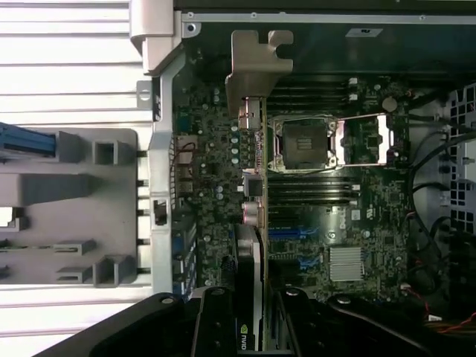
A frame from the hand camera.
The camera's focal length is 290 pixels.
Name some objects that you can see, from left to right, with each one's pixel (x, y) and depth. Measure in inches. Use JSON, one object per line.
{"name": "blue plastic part", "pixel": [13, 138], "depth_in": 11.1}
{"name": "gray plastic tray", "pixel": [76, 222], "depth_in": 15.3}
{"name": "blue plastic part", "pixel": [178, 243], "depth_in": 10.7}
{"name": "blue plastic part", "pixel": [178, 288], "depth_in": 10.5}
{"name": "blue plastic part", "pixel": [184, 121], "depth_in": 14.6}
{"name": "blue plastic part", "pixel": [274, 233], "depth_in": 15.1}
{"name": "blue plastic part", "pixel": [306, 263], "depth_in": 14.8}
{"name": "silver heat sink", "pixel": [346, 263], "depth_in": 15.1}
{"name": "green computer motherboard", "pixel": [358, 245], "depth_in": 15.3}

